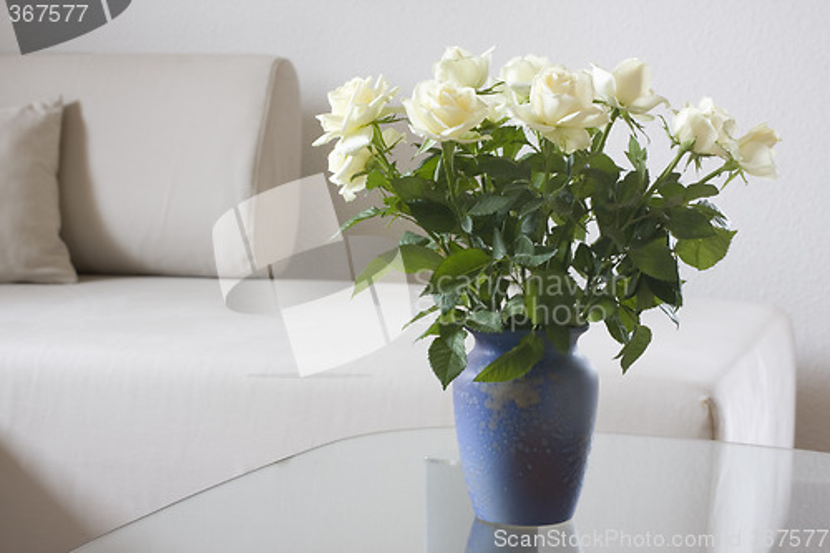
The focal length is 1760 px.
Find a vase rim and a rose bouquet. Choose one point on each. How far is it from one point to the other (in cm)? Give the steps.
Vase rim: pixel (527, 331), depth ≈ 157.9 cm
Rose bouquet: pixel (538, 198), depth ≈ 155.8 cm
Difference in the image plane ≈ 11.8 cm
Depth difference = 157.9 - 155.8 = 2.1 cm
Distance = √(difference in the image plane² + depth difference²) = √(11.8² + 2.1²) = 12.0 cm
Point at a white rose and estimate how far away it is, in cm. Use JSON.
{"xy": [561, 108], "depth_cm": 149.9}
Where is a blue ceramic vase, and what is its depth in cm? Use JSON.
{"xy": [525, 432], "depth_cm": 157.9}
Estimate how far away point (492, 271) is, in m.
1.59
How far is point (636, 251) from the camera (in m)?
1.54
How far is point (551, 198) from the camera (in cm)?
154.8
